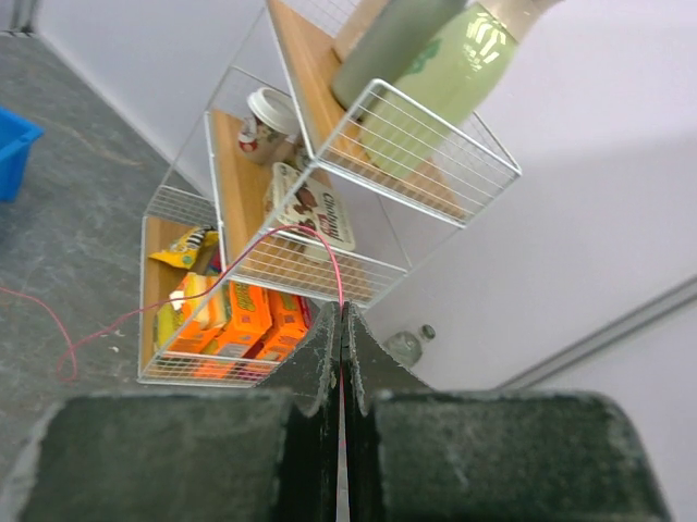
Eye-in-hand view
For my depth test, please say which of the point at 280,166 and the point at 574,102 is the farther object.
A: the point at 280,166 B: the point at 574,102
B
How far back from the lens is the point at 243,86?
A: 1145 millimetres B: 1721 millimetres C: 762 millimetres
C
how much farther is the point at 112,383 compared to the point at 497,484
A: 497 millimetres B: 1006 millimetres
A
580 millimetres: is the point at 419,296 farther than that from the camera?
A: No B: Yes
B
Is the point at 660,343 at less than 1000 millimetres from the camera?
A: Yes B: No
A
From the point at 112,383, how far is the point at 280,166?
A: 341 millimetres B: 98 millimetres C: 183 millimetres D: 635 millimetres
A
